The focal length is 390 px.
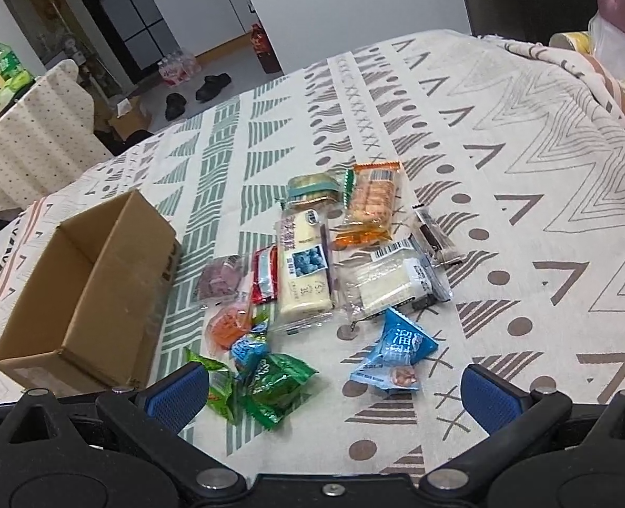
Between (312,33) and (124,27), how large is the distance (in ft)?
7.521

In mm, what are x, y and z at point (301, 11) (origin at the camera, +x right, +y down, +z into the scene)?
(-54, -971, 1358)

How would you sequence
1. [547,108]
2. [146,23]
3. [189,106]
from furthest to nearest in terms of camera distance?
[146,23] → [189,106] → [547,108]

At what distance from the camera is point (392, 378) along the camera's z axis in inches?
9.32

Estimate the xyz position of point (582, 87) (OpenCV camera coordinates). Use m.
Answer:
(0.277, -0.178, 0.310)

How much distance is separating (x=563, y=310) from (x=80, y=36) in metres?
3.707

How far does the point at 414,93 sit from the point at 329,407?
0.408 meters

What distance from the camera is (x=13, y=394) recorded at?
1.320 feet

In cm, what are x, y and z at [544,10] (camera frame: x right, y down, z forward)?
(37.6, -41.1, 47.4)

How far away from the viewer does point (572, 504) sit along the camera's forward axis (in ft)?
0.132

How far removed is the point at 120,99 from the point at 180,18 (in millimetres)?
898

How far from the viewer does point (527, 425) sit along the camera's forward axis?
2.65 inches

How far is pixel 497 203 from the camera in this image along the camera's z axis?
1.036 ft

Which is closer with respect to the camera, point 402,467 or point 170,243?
point 402,467

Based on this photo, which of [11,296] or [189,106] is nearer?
[11,296]

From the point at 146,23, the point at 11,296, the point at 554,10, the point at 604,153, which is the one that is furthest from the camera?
the point at 146,23

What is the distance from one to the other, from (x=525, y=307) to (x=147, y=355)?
32.8cm

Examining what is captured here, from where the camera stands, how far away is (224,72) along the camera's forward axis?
2224 mm

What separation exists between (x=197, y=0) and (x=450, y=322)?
2.810 metres

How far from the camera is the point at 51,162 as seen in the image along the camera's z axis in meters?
0.923

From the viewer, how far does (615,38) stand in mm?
342

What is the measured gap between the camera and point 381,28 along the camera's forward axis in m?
1.424

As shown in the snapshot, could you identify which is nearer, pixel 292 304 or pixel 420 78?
pixel 292 304
